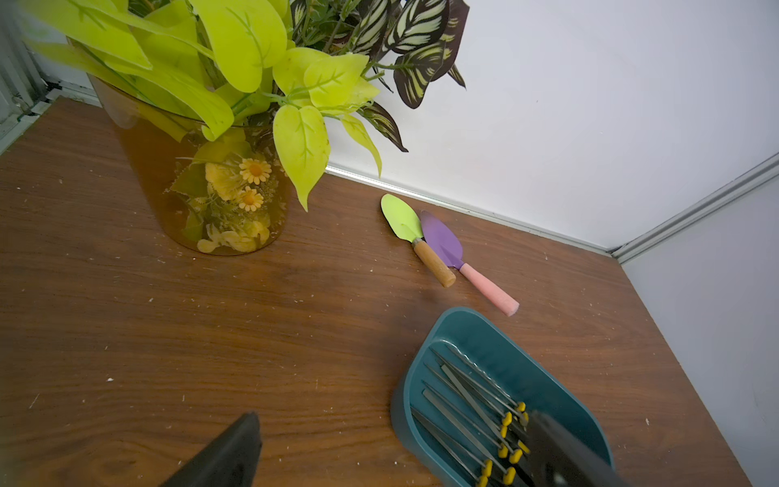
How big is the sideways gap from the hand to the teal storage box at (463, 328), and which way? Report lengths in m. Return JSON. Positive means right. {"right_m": 0.094}
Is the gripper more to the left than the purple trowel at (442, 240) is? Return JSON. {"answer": true}
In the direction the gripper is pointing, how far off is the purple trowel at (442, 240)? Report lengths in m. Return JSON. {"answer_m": 0.378}
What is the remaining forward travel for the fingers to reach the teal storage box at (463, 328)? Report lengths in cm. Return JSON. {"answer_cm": 21.4}
